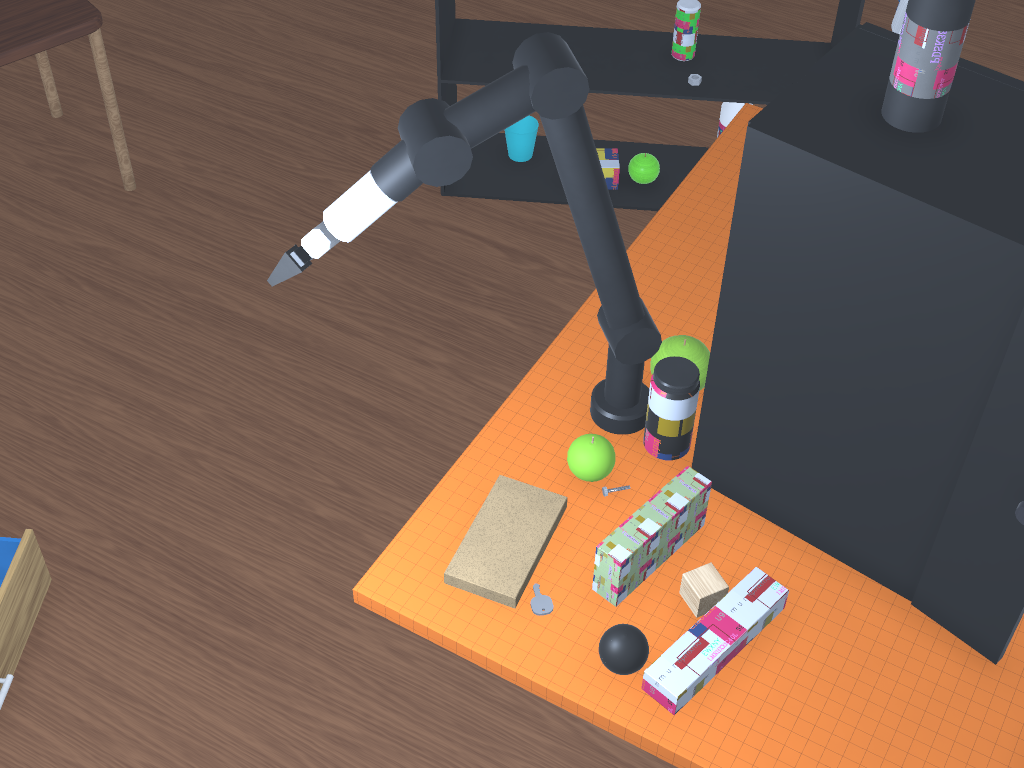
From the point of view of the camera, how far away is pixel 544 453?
1.79 metres

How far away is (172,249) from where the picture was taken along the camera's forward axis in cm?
314.1

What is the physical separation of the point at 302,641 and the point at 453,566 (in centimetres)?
86.4

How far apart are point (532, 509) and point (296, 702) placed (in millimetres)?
834

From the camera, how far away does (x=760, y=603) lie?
158.9 centimetres

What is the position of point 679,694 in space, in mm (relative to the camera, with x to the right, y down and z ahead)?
(182, 338, 1505)

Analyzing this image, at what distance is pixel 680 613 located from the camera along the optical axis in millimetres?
1624

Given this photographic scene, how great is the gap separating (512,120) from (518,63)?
0.06 meters

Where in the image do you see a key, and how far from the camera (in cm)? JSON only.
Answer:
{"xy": [541, 602], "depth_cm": 162.7}

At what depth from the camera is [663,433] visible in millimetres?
1747

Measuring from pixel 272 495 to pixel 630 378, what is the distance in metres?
1.09

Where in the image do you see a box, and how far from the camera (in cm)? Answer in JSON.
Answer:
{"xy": [714, 640], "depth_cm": 155.4}

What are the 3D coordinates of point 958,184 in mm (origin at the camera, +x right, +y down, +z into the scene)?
(427, -191, 1321)

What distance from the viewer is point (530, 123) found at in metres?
3.36

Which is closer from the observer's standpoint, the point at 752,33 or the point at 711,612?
the point at 711,612

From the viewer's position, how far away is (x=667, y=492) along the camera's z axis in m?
1.64

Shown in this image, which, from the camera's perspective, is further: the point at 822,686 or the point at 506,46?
the point at 506,46

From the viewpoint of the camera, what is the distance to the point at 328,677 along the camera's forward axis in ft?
7.77

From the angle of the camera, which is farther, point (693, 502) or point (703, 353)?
point (703, 353)
